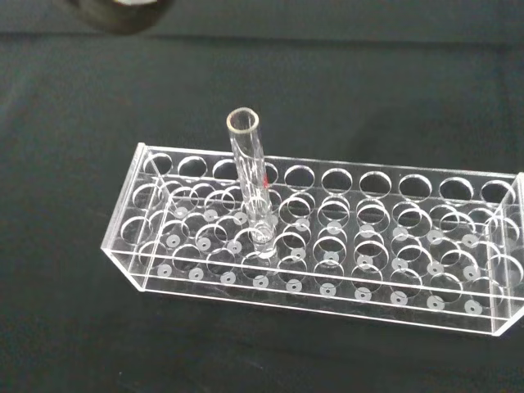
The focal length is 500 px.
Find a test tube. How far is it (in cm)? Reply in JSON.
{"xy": [242, 120], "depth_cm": 25.1}
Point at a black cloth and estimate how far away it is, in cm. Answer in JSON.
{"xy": [437, 104], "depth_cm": 43.1}
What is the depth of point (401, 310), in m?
0.339
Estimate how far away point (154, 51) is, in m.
0.496
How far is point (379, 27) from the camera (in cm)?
48.6
